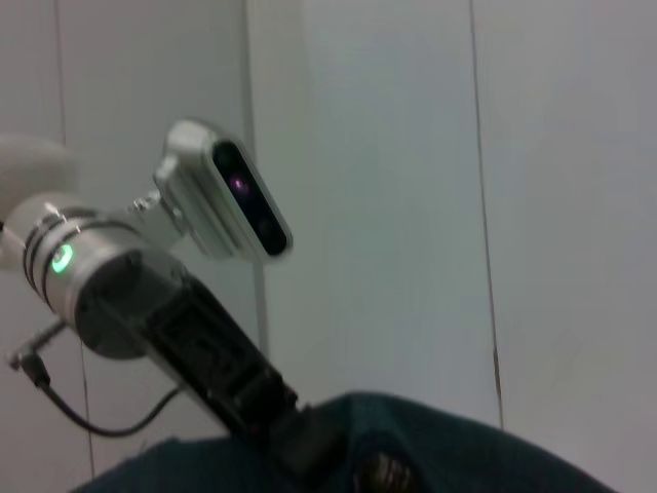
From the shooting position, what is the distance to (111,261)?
328 mm

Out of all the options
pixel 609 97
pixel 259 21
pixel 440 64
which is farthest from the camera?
pixel 259 21

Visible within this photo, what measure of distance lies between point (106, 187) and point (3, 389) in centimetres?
45.1

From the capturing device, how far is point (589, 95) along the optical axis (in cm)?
45.6

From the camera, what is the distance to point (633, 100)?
42.3 cm

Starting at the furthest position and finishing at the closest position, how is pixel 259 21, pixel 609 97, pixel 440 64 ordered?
pixel 259 21
pixel 440 64
pixel 609 97

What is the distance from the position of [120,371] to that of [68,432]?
0.169 metres

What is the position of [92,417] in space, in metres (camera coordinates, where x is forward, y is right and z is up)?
(1.257, -0.487, -0.338)

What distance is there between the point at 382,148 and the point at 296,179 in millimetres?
280

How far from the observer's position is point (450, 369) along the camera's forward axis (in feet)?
2.123

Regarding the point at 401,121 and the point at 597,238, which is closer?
the point at 597,238

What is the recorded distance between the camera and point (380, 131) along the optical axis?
731mm

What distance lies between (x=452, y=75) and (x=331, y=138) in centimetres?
27.9

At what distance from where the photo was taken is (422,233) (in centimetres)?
66.7

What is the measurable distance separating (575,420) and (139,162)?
100.2 centimetres

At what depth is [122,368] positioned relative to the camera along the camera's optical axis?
49.91 inches

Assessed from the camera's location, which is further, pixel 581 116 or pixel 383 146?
pixel 383 146

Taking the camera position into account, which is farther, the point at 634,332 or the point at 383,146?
the point at 383,146

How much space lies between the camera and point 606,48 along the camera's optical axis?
0.439m

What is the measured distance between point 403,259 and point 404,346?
103 mm

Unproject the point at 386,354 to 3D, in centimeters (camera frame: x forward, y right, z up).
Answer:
(76.6, 6.3, -13.1)

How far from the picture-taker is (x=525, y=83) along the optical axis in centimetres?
51.3

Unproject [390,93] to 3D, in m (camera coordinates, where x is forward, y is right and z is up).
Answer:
(0.703, 0.062, 0.175)
